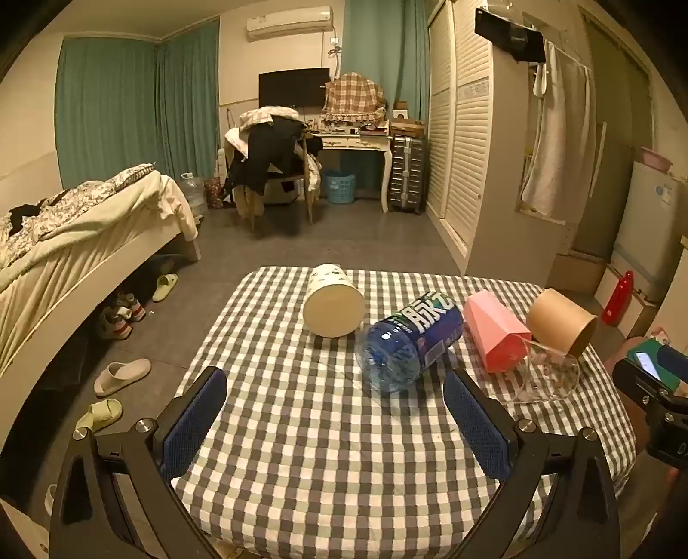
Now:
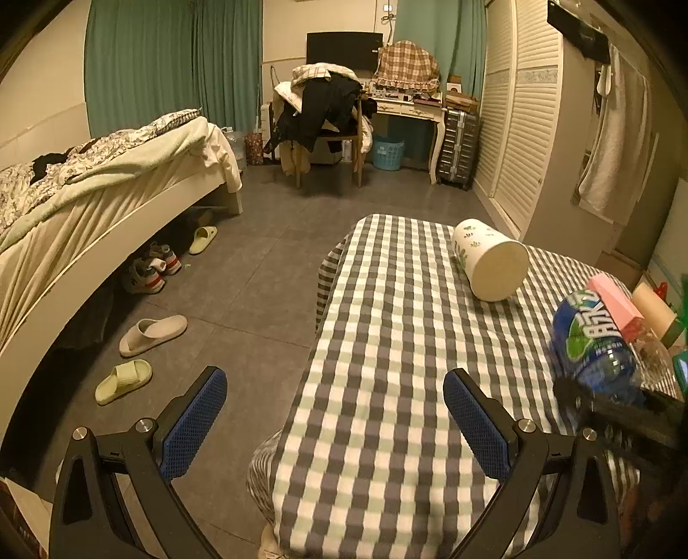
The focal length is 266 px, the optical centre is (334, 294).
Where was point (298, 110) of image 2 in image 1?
[245, 156]
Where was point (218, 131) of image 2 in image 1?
[172, 183]
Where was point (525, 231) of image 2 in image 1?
[471, 247]
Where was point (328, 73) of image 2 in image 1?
[270, 118]
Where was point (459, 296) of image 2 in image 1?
[302, 335]
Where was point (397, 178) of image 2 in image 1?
[351, 211]
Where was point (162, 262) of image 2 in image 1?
[128, 311]
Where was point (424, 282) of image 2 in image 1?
[274, 325]
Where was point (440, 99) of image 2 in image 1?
[386, 128]
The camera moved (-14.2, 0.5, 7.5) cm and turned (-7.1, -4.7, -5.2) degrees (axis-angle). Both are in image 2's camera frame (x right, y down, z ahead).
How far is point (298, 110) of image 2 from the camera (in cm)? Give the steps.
Same point in image 1: (245, 156)
Lens distortion: too large to triangulate
Estimated depth ≈ 129.6 cm
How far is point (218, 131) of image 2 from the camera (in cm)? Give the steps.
Same point in image 1: (172, 183)
Lens distortion: too large to triangulate
Estimated depth ≈ 111.0 cm
